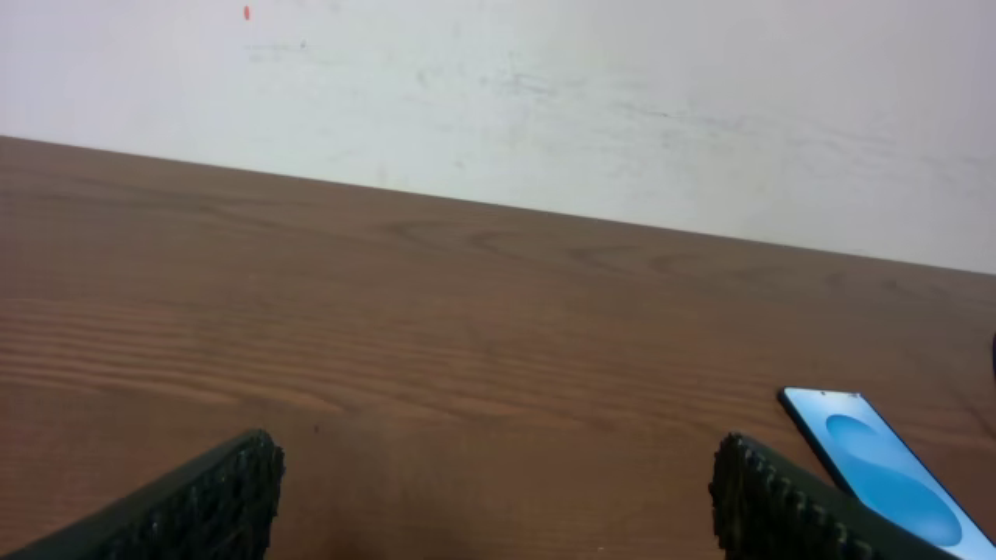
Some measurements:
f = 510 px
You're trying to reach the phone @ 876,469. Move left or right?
right
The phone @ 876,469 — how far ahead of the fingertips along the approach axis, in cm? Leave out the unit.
17.9
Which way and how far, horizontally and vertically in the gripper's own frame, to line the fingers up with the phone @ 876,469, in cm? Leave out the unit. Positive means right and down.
(25.5, 19.2)
